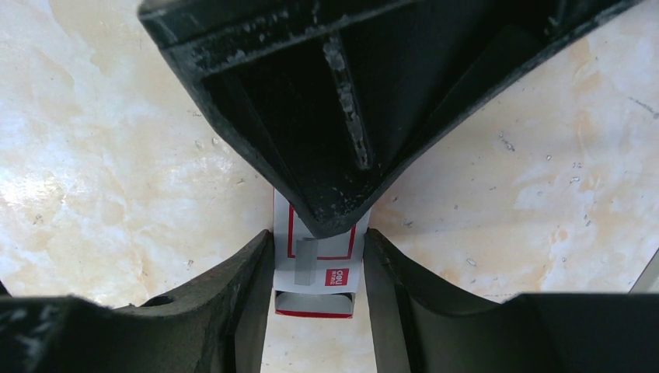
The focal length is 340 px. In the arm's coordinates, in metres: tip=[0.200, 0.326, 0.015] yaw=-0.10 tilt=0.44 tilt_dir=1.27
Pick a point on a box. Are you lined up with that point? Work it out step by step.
Box: at (316, 263)
Spot straight below the gripper: (320, 235)
Error right in the picture ≈ -0.002 m
Error up in the picture ≈ -0.008 m
Picture right, in the arm's axes = (cos(yaw), sin(yaw)) = (cos(-0.10), sin(-0.10)) = (0.995, -0.100)
Picture up, in the arm's axes = (-sin(yaw), cos(yaw)) = (0.100, 0.995)
Move = error right * picture right + error up * picture up = -0.002 * (0.995, -0.100) + (-0.008) * (0.100, 0.995) = (-0.003, -0.008) m
New position = tip + move = (0.200, 0.326) + (-0.003, -0.008) = (0.197, 0.318) m
Length of the move = sqrt((-0.003)^2 + (-0.008)^2) = 0.009 m
Lined up (within 0.02 m)? 0.009 < 0.02, so yes
